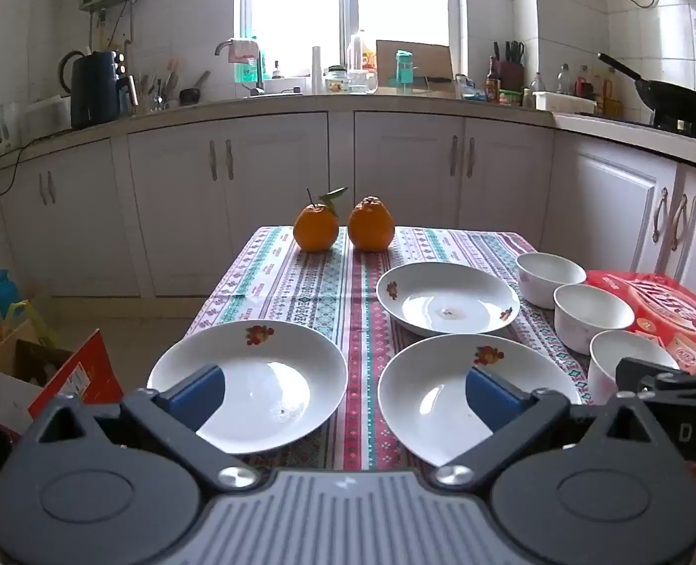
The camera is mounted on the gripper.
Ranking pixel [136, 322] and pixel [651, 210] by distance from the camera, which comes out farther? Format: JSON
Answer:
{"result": "pixel [136, 322]"}
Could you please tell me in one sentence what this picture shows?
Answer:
A robot gripper faces a table covered with a patterned cloth in a kitchen, with white plates, white bowls and two orange fruits on it.
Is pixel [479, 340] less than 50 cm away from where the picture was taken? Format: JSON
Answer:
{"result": true}
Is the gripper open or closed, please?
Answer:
It is open.
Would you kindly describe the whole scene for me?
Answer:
The view looks over a dark gripper toward a table with a colorful patterned tablecloth, set with floral-decorated white plates, white bowls, two orange fruits and a red package. Behind it are pale kitchen cabinets and a countertop holding a kettle, bottles, utensils and a dark pan. Light comes in through a window above the counter, and an open red and white box sits at the lower left.
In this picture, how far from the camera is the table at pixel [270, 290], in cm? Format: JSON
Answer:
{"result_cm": 52.3}
